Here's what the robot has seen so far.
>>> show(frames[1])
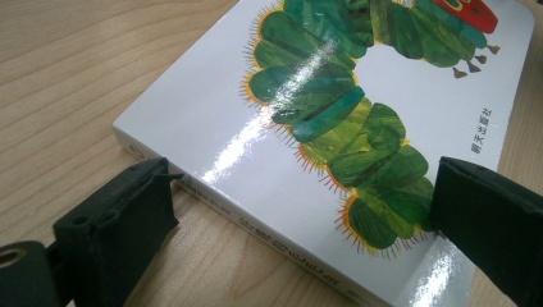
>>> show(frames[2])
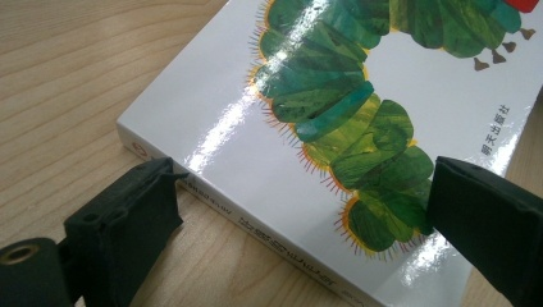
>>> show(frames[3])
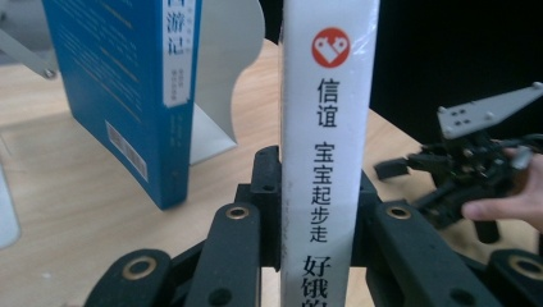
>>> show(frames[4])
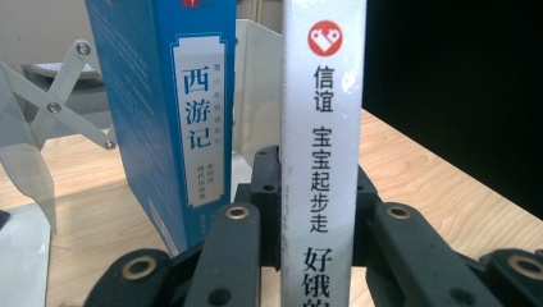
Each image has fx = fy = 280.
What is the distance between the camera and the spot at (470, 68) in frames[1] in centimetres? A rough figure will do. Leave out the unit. 15
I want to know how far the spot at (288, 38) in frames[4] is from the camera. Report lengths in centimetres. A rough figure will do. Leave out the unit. 6
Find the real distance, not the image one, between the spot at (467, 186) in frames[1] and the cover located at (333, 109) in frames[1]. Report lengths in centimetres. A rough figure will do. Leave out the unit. 5
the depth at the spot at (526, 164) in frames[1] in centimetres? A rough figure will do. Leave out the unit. 16
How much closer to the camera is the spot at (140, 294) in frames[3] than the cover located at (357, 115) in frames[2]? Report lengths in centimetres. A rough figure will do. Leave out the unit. 5
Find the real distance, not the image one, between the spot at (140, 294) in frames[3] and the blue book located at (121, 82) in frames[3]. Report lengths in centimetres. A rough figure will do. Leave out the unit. 19
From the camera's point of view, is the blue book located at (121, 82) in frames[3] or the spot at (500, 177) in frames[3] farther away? spot at (500, 177) in frames[3]
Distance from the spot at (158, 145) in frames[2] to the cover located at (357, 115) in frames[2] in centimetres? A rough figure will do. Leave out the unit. 7
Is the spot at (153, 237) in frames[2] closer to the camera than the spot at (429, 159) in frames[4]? yes
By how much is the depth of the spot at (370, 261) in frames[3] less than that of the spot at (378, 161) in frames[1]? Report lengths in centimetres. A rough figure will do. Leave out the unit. 2
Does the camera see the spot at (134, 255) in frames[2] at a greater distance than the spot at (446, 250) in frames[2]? no
